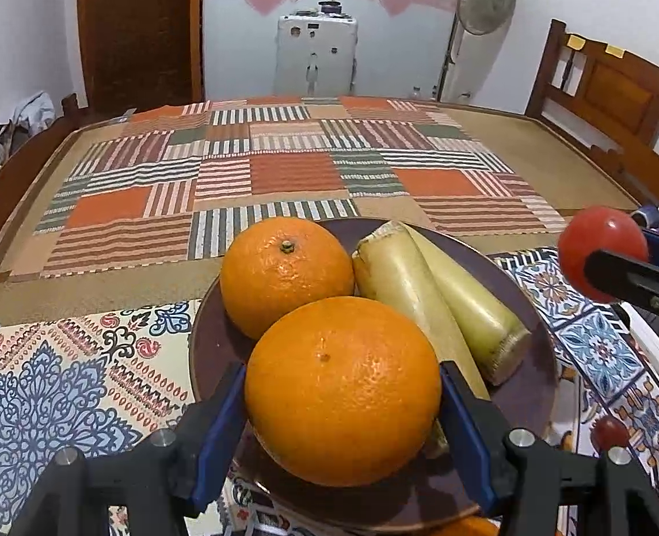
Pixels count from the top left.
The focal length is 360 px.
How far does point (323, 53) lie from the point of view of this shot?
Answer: I'd estimate 1.388m.
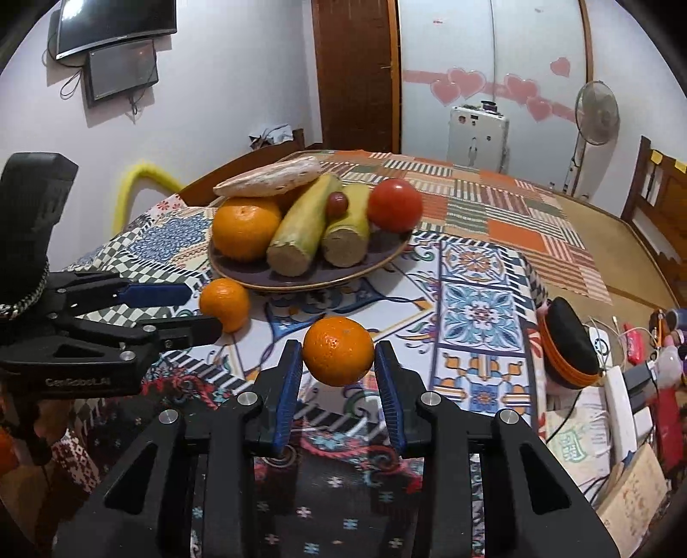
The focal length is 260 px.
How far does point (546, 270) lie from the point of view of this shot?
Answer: I'd estimate 0.485m.
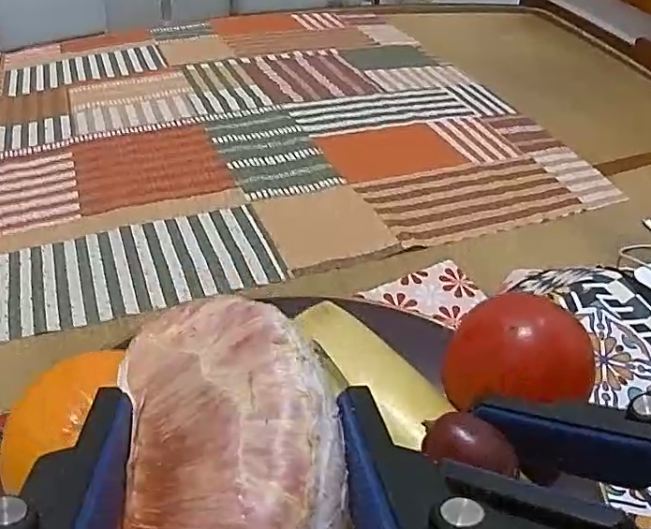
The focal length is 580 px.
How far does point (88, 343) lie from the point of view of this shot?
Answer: I'd estimate 0.458m.
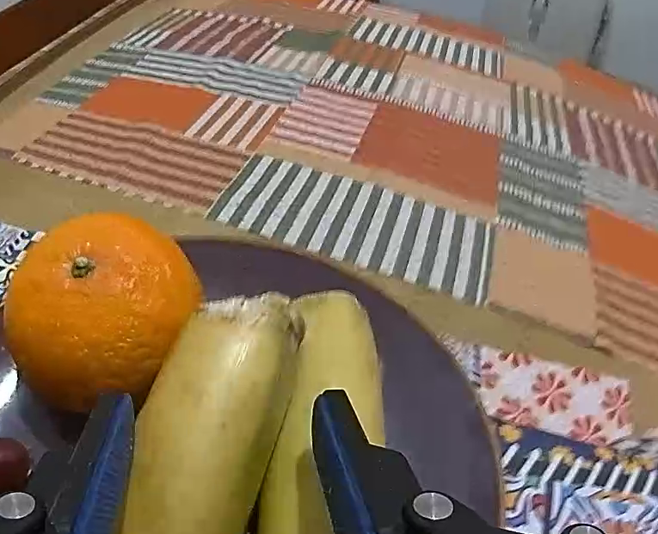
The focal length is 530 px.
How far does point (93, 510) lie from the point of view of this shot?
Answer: I'd estimate 0.073m.
